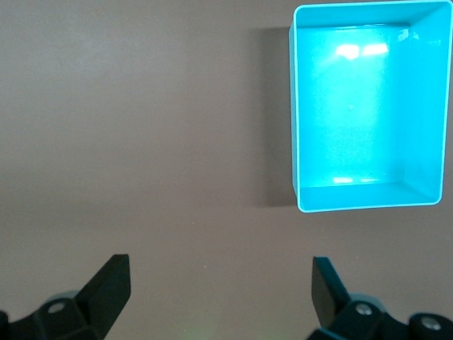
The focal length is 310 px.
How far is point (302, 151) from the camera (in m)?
0.604
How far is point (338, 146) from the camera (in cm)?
60.4
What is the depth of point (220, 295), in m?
0.650
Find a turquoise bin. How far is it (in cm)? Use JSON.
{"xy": [370, 63], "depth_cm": 57.7}
